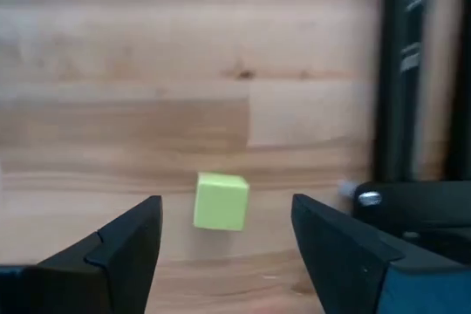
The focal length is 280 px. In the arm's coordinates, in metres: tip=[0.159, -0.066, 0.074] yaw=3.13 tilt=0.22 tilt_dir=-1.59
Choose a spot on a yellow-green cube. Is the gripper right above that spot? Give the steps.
Yellow-green cube: pixel (222, 202)
Spot straight below the gripper: (216, 165)
Offset right in the image ≈ 0.002 m
Offset up in the image ≈ -0.017 m
Image right, in the arm's axes = (cos(yaw), sin(yaw)) = (cos(3.13), sin(3.13)) = (-1.000, 0.012)
Image up, in the arm's axes = (-sin(yaw), cos(yaw)) = (-0.012, -1.000)
Move = offset right × image right + offset up × image up = 0.002 × (-1.000, 0.012) + (-0.017) × (-0.012, -1.000) = (-0.002, 0.017) m
Goal = tip + move = (0.159, -0.066) + (-0.002, 0.017) = (0.157, -0.049) m
Distance to move = √((-0.002)² + 0.017²) = 0.017 m
Lined up (within 0.02 m)? 0.017 < 0.02, so yes
